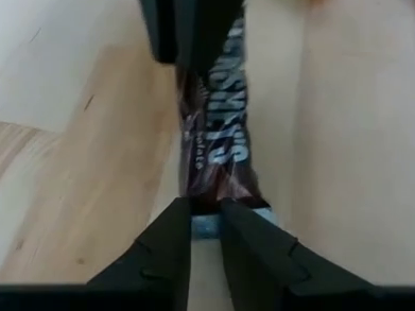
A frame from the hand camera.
what is distance of the dark brown wrapped candy @ (214, 139) to the camera
(in centimetres) Tell me briefly. Roughly 11.2 cm from the viewpoint.
Distance between the point at (253, 62) and the dark brown wrapped candy @ (214, 139) please
(in centimetres) Tell me briefly. Best guess: 5.3 cm.
how far away is the point at (45, 132) from the camera in this shot
(in centimetres) Tell me briefly. 13.2 cm from the camera.
What distance separates the point at (253, 62) from the camera? (in centimetres) Tell me briefly. 14.8 cm or so.
What depth would a depth sensor at the camera report for the point at (12, 195)? (in centimetres) Tell me briefly. Maybe 11.9 cm.
What's the camera depth reading for the point at (88, 101)? (in centimetres) Tell me briefly. It's roughly 13.9 cm from the lens.
